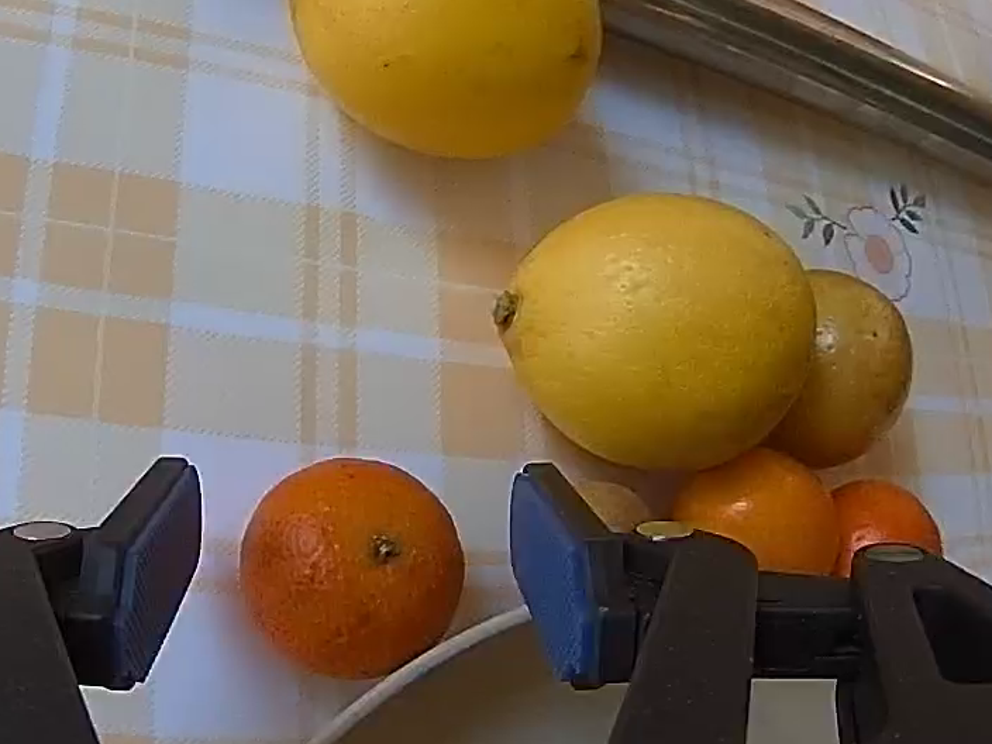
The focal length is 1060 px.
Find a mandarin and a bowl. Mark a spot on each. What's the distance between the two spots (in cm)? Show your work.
Mandarin: at (351, 567), depth ≈ 16.1 cm
Bowl: at (414, 691), depth ≈ 15.8 cm
Offset in the image plane ≈ 2.3 cm
Depth offset = 16.1 - 15.8 = 0.3 cm
Total distance = sqrt(offset in the image plane^2 + depth offset^2) = sqrt(2.3^2 + 0.3^2) = 2.3 cm
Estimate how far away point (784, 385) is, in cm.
18.9
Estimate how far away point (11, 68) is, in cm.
20.0
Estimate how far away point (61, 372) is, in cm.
18.3
